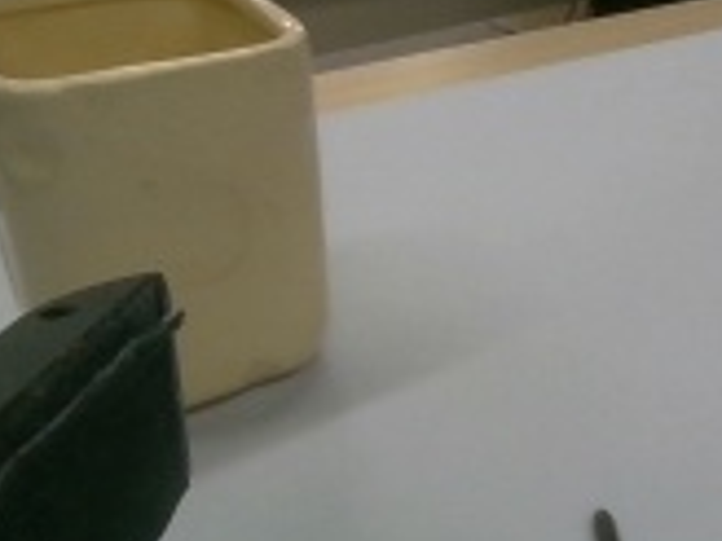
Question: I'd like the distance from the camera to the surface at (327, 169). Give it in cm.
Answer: 42.8 centimeters

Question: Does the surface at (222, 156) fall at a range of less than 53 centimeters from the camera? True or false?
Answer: true

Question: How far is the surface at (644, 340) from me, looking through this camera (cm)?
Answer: 31.3 centimeters

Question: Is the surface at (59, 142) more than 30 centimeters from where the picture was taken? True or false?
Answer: false

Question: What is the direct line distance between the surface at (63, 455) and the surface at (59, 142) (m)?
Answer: 0.171 meters

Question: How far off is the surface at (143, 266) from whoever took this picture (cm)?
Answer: 25.9 centimeters

